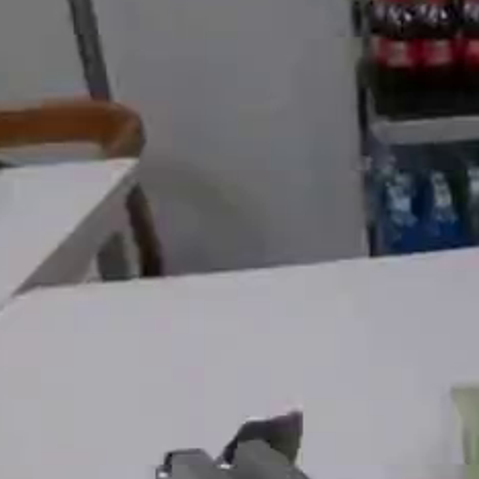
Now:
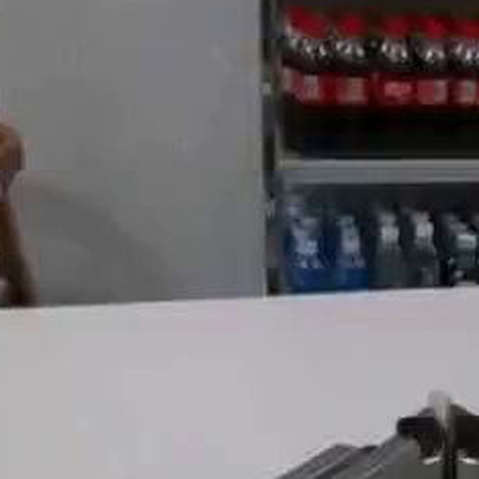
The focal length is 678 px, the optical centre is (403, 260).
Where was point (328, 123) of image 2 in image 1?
[416, 85]
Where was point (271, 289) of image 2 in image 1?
[370, 245]
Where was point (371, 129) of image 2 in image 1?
[457, 88]
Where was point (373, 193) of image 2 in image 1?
[463, 148]
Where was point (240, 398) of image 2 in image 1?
[368, 338]
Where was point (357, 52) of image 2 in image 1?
[440, 15]
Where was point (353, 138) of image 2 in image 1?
[440, 98]
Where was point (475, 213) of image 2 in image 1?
out of view
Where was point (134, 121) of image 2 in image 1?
[235, 94]
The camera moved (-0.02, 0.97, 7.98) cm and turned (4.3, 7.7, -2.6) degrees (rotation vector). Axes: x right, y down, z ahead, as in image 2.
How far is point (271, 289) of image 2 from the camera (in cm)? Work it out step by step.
In image 1: (370, 245)
Lens distortion: small
Corrected for the turn = (370, 245) rotated by (-4.3, -7.7, 2.6) degrees = (277, 293)
Parallax in x = 277 − 271 = 6 px, too small to triangulate
Estimated depth ≈ 112.7 cm
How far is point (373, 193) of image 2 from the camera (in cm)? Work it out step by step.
In image 1: (463, 148)
Lens distortion: small
Corrected for the turn = (463, 148) rotated by (-4.3, -7.7, 2.6) degrees = (375, 201)
Parallax in y = 201 − 193 = 8 px, too small to triangulate
Estimated depth ≈ 142.0 cm
